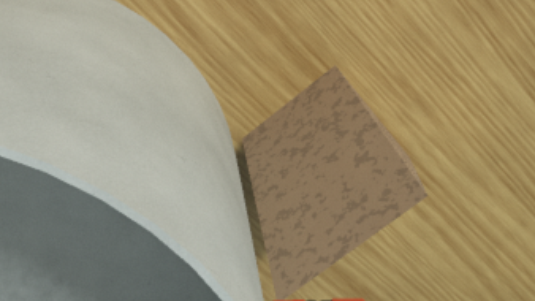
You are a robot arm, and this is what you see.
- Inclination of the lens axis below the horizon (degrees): 64
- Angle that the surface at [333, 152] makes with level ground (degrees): 90
